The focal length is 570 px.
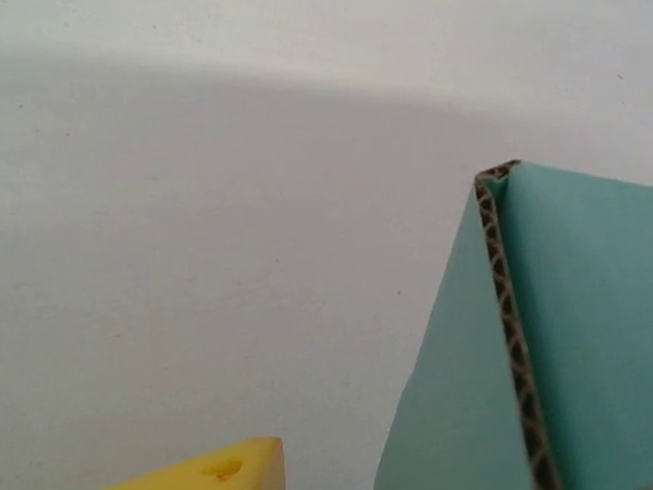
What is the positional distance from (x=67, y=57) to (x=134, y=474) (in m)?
0.087

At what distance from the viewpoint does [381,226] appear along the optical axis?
16.4 centimetres

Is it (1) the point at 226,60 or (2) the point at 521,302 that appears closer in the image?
(2) the point at 521,302

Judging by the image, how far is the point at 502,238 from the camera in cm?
7.4

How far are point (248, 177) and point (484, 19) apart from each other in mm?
163

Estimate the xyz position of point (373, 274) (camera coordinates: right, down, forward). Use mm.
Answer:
(13, 8, 155)

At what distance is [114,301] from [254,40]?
0.087 metres

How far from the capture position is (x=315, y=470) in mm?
123

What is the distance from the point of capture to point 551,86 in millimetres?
267

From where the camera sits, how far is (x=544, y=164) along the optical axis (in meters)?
0.234

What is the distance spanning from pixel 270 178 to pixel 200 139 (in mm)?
20

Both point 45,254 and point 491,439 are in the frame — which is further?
point 45,254

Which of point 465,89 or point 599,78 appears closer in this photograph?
point 465,89

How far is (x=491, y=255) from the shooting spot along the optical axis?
0.072 m

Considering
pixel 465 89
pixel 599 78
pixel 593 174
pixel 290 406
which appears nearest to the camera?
pixel 290 406

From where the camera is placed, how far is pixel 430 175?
18.6 centimetres

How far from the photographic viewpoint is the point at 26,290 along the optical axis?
0.342ft

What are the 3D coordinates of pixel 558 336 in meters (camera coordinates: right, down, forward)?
(0.026, 0.010, 0.062)

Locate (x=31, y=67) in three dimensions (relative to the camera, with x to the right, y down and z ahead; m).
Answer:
(-0.061, -0.036, 0.120)

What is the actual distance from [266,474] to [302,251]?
0.234 feet

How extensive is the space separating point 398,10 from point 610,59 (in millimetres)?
185

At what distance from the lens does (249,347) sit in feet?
0.412

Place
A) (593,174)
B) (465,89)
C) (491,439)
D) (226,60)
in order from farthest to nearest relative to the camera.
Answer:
(593,174)
(465,89)
(226,60)
(491,439)
